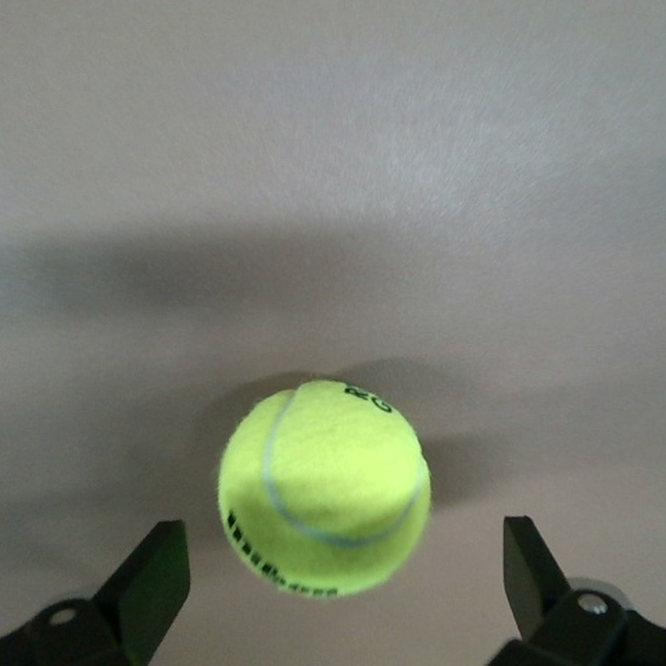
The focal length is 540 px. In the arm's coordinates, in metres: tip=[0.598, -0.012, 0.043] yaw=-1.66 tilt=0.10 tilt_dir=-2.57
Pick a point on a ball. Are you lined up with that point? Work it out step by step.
Ball: at (326, 489)
Spot straight below the gripper: (346, 530)
Error right in the picture ≈ -0.005 m
Error up in the picture ≈ 0.022 m
Picture right, in the arm's axes = (cos(yaw), sin(yaw)) = (cos(-1.66), sin(-1.66)) = (-0.089, -0.996)
Picture up, in the arm's axes = (-sin(yaw), cos(yaw)) = (0.996, -0.089)
Move = error right · picture right + error up · picture up = -0.005 · (-0.089, -0.996) + 0.022 · (0.996, -0.089) = (0.022, 0.003) m
Target = tip + move = (0.598, -0.012) + (0.022, 0.003) = (0.620, -0.009) m
Distance to move = √(0.022² + 0.003²) = 0.022 m
Lined up (within 0.02 m)? 0.022 ≥ 0.02, so no
